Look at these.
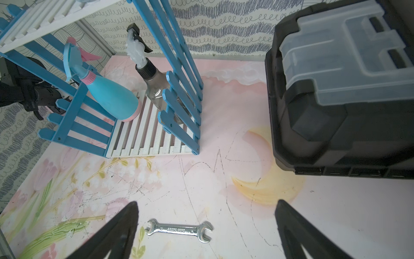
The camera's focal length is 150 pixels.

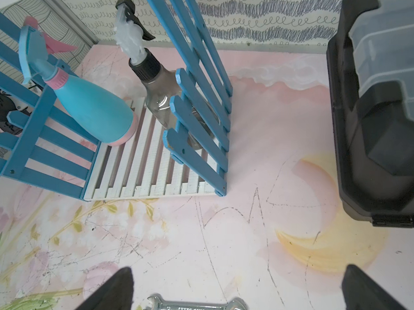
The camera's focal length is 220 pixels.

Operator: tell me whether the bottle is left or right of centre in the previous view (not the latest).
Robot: left
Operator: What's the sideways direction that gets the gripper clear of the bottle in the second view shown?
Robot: right
